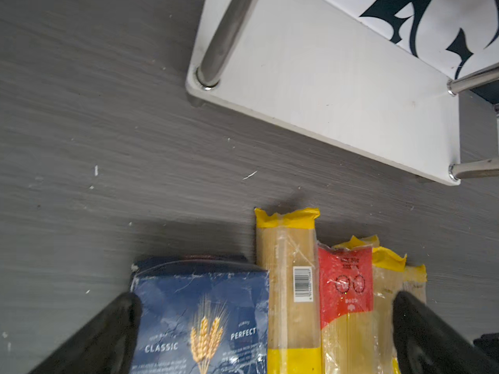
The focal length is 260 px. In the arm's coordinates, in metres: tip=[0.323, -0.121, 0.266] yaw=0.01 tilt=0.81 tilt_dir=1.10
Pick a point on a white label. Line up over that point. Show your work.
White label: at (301, 272)
Where the gripper would land: (170, 252)
Error right in the image ≈ 0.154 m
Error up in the image ≈ -0.025 m
Image right, in the arm's axes = (cos(yaw), sin(yaw)) = (cos(0.01), sin(0.01)) = (1.000, 0.010)
Image up, in the arm's axes = (-sin(yaw), cos(yaw)) = (-0.010, 1.000)
Move = error right · image right + error up · image up = 0.154 · (1.000, 0.010) + (-0.025) · (-0.010, 1.000) = (0.154, -0.023) m
Target = tip + move = (0.323, -0.121) + (0.154, -0.023) = (0.477, -0.144) m
Length of the move = √(0.154² + (-0.023)²) = 0.156 m
Lined up before the move (within 0.02 m)? 0.156 ≥ 0.02, so no
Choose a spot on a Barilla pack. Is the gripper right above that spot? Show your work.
Barilla pack: at (200, 355)
Where the gripper would land: (170, 252)
Error right in the image ≈ 0.023 m
Error up in the image ≈ -0.081 m
Image right, in the arm's axes = (cos(yaw), sin(yaw)) = (cos(0.01), sin(0.01)) = (1.000, 0.010)
Image up, in the arm's axes = (-sin(yaw), cos(yaw)) = (-0.010, 1.000)
Move = error right · image right + error up · image up = 0.023 · (1.000, 0.010) + (-0.081) · (-0.010, 1.000) = (0.024, -0.081) m
Target = tip + move = (0.323, -0.121) + (0.024, -0.081) = (0.347, -0.202) m
Length of the move = √(0.024² + (-0.081)²) = 0.084 m
Lined up (within 0.02 m)? 0.084 ≥ 0.02, so no
